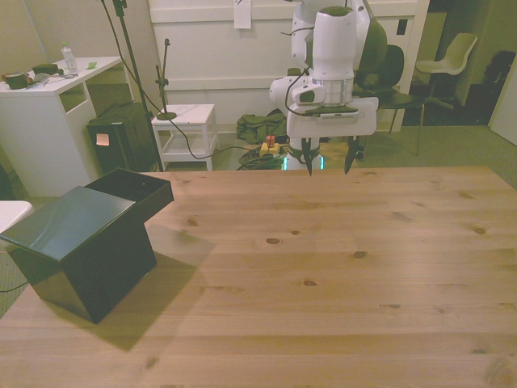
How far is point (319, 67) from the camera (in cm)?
63.9
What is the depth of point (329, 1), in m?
0.785
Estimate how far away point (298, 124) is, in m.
0.697
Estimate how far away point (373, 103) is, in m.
0.676
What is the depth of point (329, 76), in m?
0.631
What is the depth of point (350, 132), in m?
0.705
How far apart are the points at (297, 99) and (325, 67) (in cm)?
8.1
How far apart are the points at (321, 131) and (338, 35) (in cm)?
19.2
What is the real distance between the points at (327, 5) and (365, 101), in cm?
30.6
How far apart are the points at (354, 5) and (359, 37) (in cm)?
13.0
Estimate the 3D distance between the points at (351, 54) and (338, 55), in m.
0.029
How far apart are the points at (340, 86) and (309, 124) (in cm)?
10.1
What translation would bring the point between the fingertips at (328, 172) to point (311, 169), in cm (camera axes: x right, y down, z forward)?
-4.4, -0.7, -1.5
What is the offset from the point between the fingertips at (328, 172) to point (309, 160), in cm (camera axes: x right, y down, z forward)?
-4.9, -2.7, -2.6
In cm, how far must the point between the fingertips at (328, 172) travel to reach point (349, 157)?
6.2
